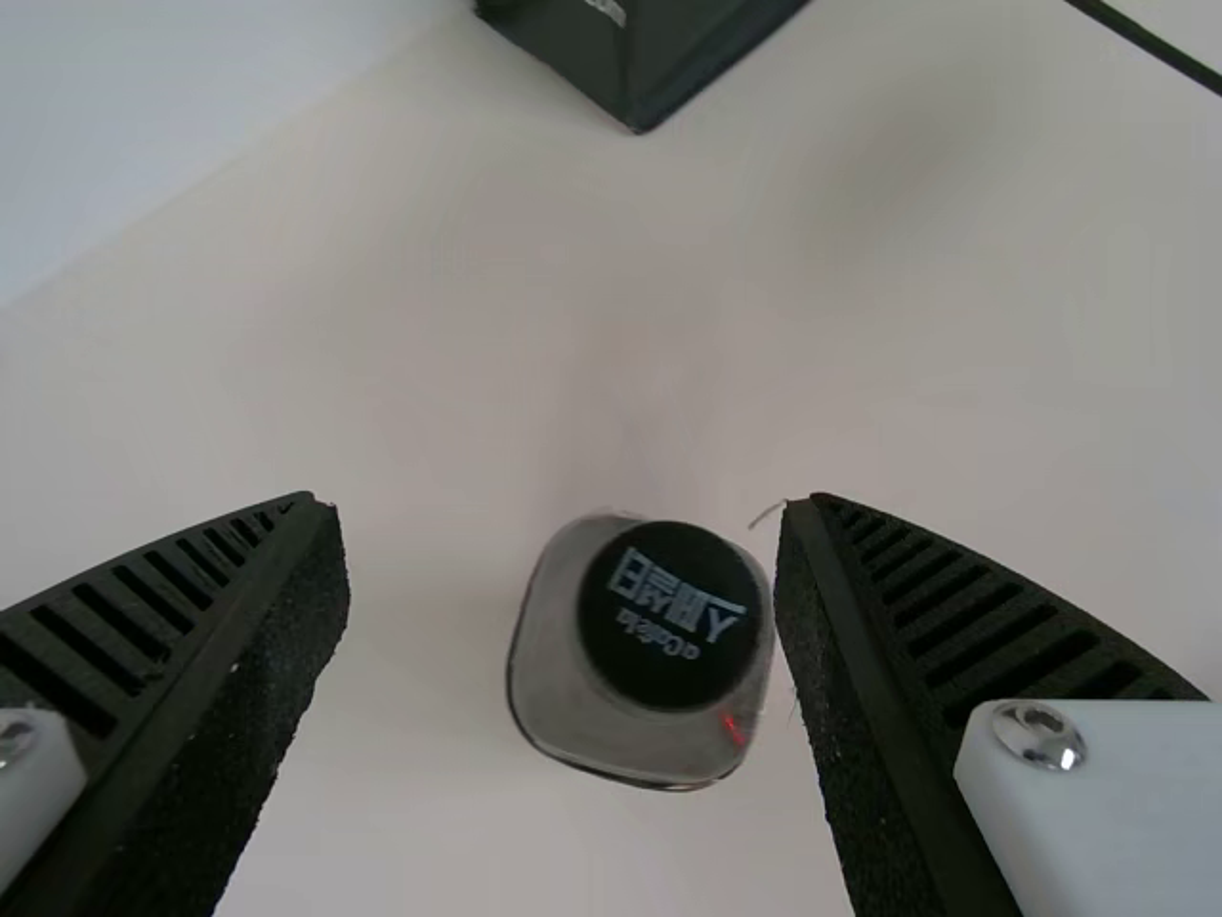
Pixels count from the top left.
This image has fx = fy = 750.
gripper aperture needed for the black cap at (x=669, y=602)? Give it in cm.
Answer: About 3.6 cm.
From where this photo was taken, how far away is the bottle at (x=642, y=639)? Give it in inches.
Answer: About 5.7 in.
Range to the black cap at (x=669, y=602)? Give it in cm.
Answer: About 14.8 cm.
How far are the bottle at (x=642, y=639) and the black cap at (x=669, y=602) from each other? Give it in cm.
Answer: About 0.9 cm.
